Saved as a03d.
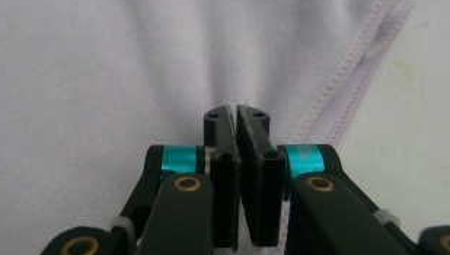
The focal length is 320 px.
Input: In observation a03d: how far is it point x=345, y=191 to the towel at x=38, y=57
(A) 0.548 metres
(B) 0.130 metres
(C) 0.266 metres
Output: (B)
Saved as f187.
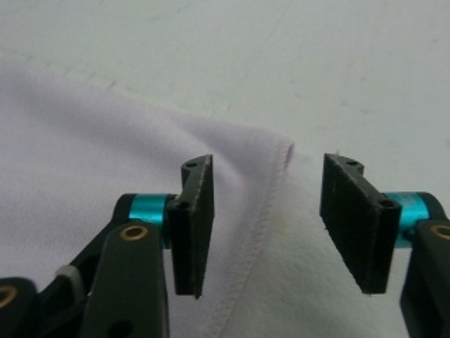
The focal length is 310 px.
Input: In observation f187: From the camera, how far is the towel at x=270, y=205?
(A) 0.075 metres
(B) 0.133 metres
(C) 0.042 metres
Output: (B)
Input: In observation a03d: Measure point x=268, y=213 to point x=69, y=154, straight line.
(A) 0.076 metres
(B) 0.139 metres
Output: (A)
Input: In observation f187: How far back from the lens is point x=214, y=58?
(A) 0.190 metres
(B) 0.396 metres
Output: (A)
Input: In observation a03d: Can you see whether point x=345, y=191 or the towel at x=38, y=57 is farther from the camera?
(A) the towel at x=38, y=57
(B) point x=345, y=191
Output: (A)
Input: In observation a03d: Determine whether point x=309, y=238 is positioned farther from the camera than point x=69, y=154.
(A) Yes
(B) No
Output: (B)
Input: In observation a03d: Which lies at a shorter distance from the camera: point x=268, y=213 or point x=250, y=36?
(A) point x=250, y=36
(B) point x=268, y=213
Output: (B)
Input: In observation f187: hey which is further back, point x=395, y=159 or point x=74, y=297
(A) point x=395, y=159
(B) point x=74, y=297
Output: (A)
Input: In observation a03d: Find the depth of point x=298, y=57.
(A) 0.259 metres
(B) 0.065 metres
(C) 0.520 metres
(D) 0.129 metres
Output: (D)
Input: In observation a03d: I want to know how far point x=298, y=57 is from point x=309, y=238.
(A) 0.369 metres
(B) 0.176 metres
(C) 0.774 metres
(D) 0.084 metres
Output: (D)
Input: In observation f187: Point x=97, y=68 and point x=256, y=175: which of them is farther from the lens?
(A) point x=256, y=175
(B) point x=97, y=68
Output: (B)
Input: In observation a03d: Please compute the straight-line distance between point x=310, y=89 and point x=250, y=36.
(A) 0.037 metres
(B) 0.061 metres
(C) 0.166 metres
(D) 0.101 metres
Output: (A)
